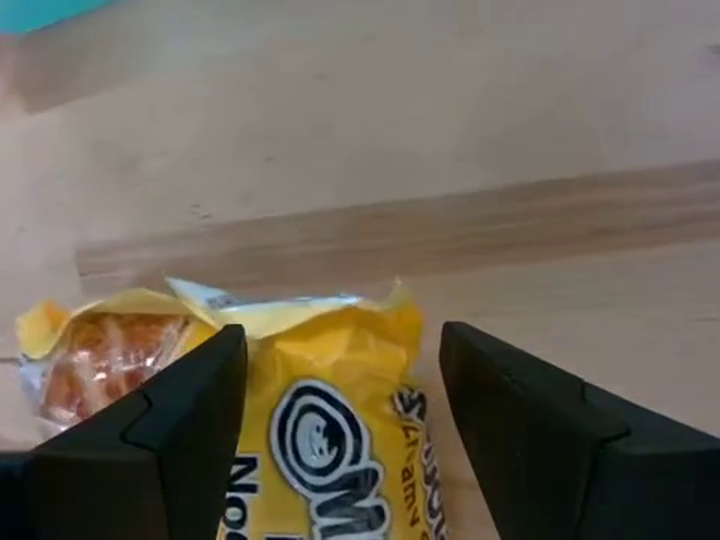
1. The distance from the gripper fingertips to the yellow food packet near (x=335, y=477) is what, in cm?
roughly 2.7cm
